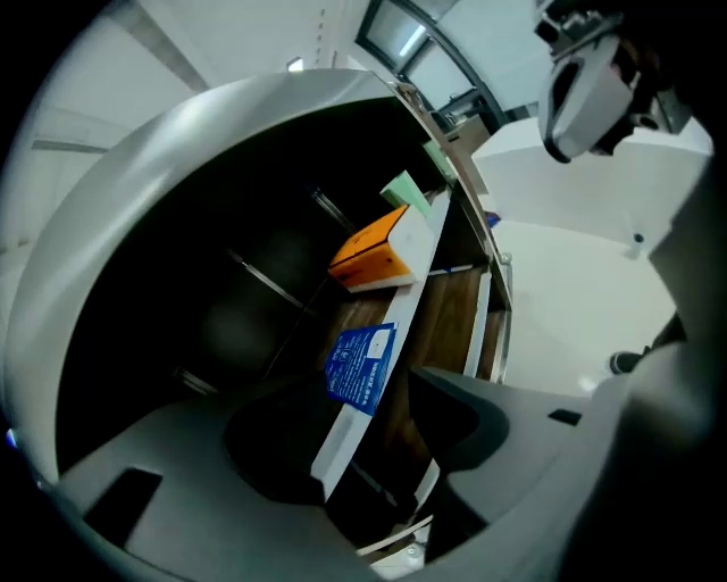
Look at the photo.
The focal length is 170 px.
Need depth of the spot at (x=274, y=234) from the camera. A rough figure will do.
about 50 cm

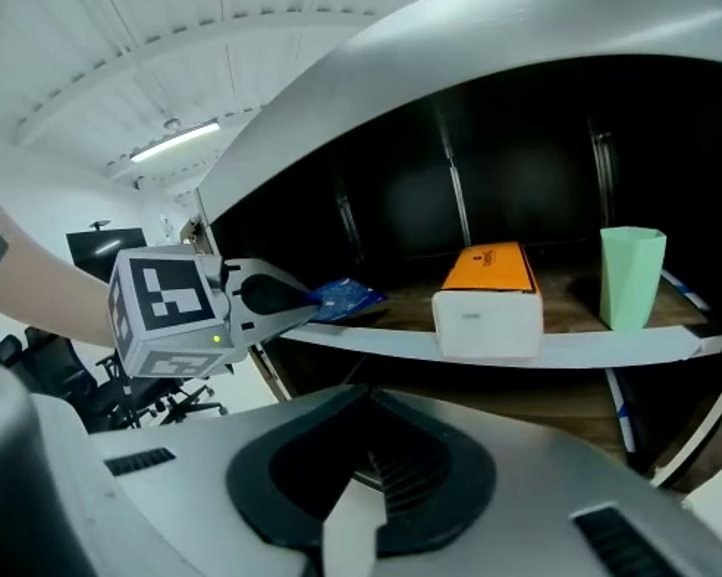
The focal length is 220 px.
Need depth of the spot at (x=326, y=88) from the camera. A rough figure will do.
about 15 cm

